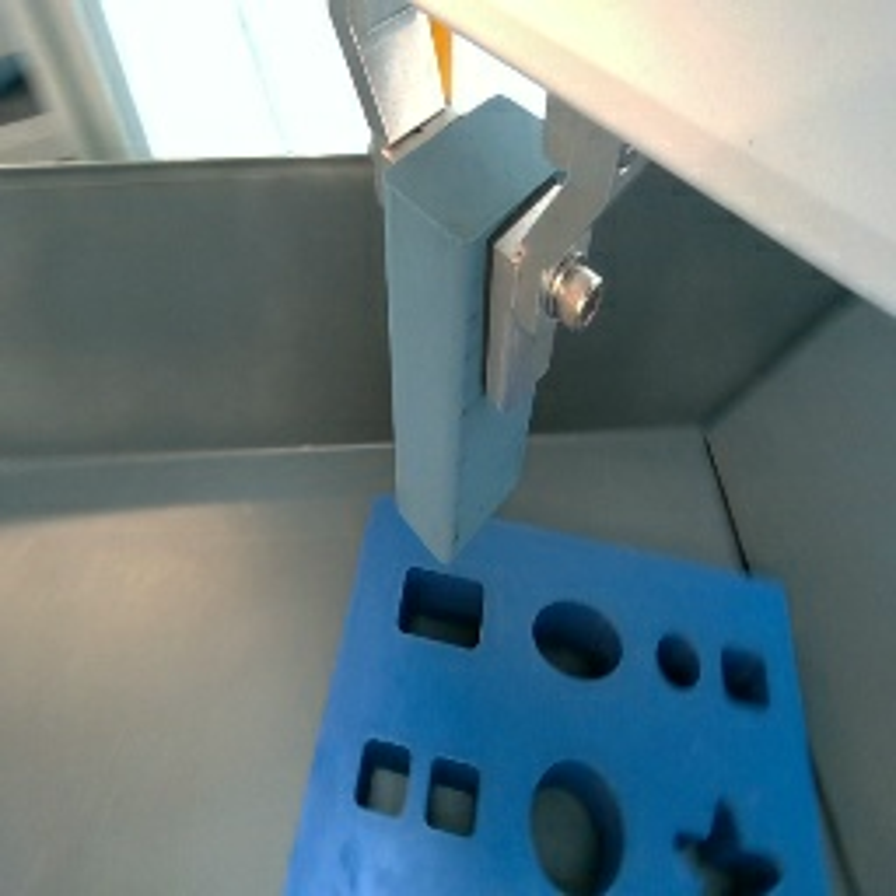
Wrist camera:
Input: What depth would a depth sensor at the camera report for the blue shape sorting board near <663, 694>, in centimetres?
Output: 26.7
